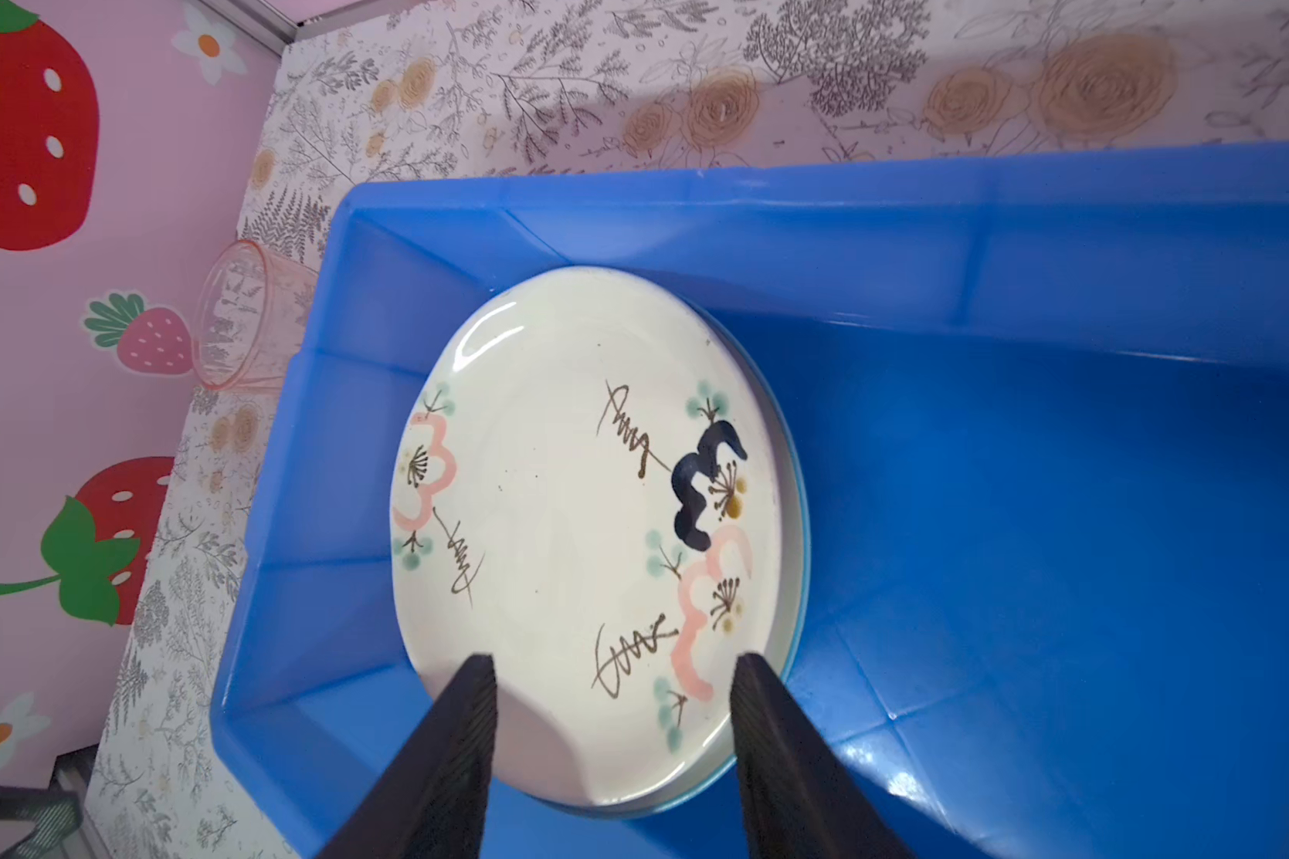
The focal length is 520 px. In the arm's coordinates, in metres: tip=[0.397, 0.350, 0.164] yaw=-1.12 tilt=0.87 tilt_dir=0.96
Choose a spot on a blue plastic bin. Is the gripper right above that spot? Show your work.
Blue plastic bin: at (1056, 346)
Spot straight below the gripper: (745, 621)
Offset right in the image ≈ 0.103 m
Offset up in the image ≈ 0.084 m
Image right, in the arm's axes = (cos(yaw), sin(yaw)) = (cos(-1.12), sin(-1.12)) = (0.436, -0.900)
Image up, in the arm's axes = (-sin(yaw), cos(yaw)) = (0.900, 0.436)
Move = offset right × image right + offset up × image up = 0.103 × (0.436, -0.900) + 0.084 × (0.900, 0.436) = (0.121, -0.056) m
New position = tip + move = (0.397, 0.350) + (0.121, -0.056) = (0.518, 0.294) m
Distance to move = √(0.121² + (-0.056)²) = 0.133 m
Lined up (within 0.02 m)? 0.133 ≥ 0.02, so no
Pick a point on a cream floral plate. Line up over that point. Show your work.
Cream floral plate: at (598, 546)
Spot straight below the gripper: (745, 621)
Offset right in the image ≈ -0.065 m
Offset up in the image ≈ 0.022 m
Image right, in the arm's axes = (cos(yaw), sin(yaw)) = (cos(-1.12), sin(-1.12)) = (0.436, -0.900)
Image up, in the arm's axes = (-sin(yaw), cos(yaw)) = (0.900, 0.436)
Move = offset right × image right + offset up × image up = -0.065 × (0.436, -0.900) + 0.022 × (0.900, 0.436) = (-0.009, 0.068) m
New position = tip + move = (0.397, 0.350) + (-0.009, 0.068) = (0.388, 0.418) m
Distance to move = √((-0.009)² + 0.068²) = 0.069 m
Lined up before moving (within 0.02 m)? 0.069 ≥ 0.02, so no
